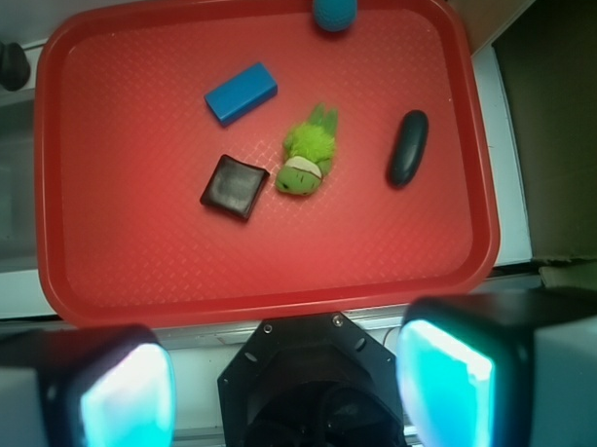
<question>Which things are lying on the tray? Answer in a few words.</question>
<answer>Blue block, green plush toy, dark brown square, dark oblong object, blue ball</answer>
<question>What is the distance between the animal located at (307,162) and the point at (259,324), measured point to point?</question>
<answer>About 137 mm.</answer>
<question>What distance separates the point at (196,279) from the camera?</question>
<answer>The camera is 276 mm from the point at (196,279).</answer>
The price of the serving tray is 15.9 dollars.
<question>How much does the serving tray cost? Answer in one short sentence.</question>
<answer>The serving tray costs 15.9 dollars.</answer>
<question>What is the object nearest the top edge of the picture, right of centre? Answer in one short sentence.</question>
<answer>It is a blue textured ball.</answer>
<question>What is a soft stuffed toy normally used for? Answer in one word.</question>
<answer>Play</answer>
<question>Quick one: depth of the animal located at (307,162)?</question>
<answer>260 mm, roughly.</answer>
